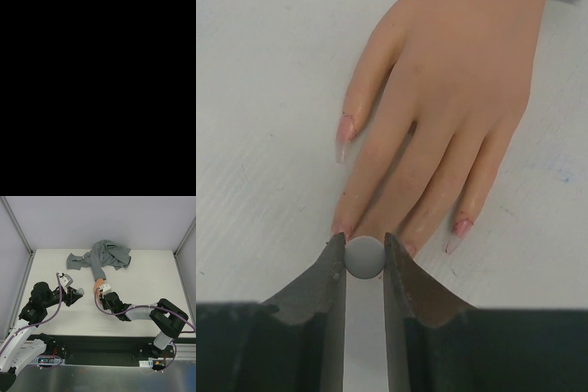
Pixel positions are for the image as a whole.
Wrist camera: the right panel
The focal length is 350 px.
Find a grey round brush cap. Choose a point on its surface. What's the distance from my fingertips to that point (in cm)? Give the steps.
Where the fingertips would meet: pixel (366, 243), depth ~ 14.9 cm
Grey round brush cap: pixel (366, 258), depth ~ 12.5 cm
Ahead = object depth - fingertip depth = 12.5 - 14.9 = -2.4 cm
Right of the fingertips ~ 0.0 cm
Down from the fingertips ~ 0.2 cm
Distance = sqrt(ahead**2 + right**2 + down**2) = sqrt((-2.4)**2 + 0.0**2 + 0.2**2) = 2.4 cm
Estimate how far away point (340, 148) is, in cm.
18.8
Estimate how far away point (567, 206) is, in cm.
18.4
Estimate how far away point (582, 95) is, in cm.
19.4
